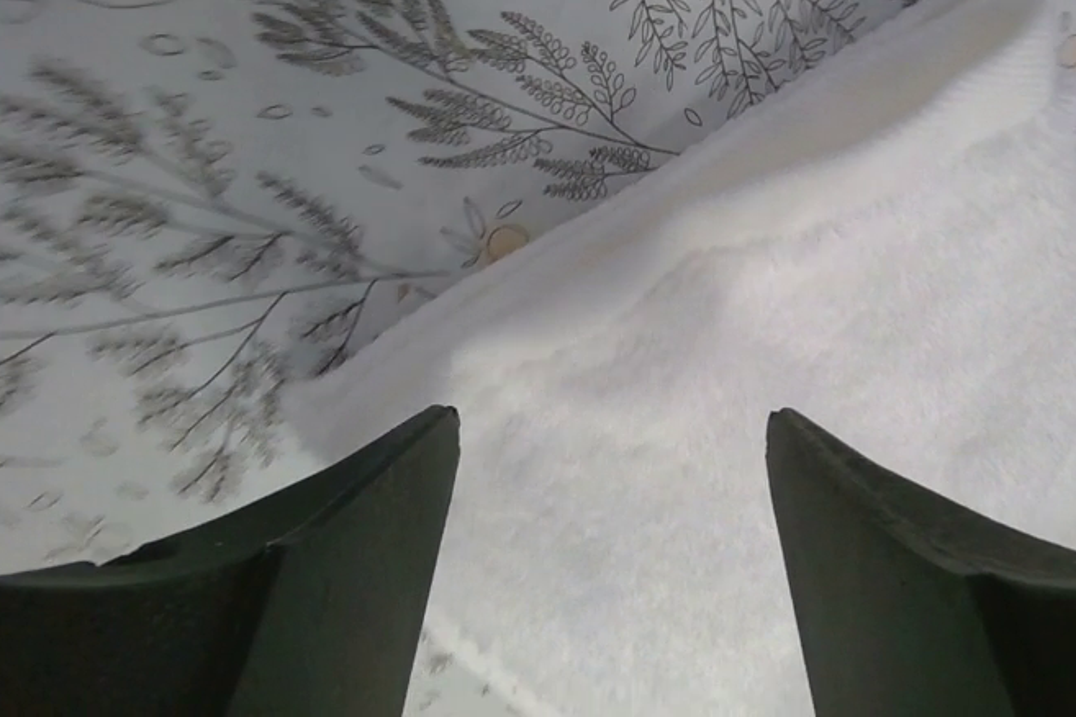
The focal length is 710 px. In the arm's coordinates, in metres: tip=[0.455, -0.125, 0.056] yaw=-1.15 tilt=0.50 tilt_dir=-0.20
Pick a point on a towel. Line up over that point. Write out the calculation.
Towel: pixel (836, 270)
Spot straight below the gripper: (576, 355)
Error right in the picture ≈ 0.063 m
Error up in the picture ≈ 0.020 m
Picture right, in the arm's axes = (cos(yaw), sin(yaw)) = (cos(-1.15), sin(-1.15)) = (0.408, -0.913)
Picture up, in the arm's axes = (-sin(yaw), cos(yaw)) = (0.913, 0.408)
Move = error right × picture right + error up × picture up = 0.063 × (0.408, -0.913) + 0.020 × (0.913, 0.408) = (0.044, -0.049) m
New position = tip + move = (0.455, -0.125) + (0.044, -0.049) = (0.499, -0.174) m
Length of the move = √(0.044² + (-0.049)²) = 0.066 m
Lined up to begin with (within 0.02 m)? 0.066 ≥ 0.02, so no
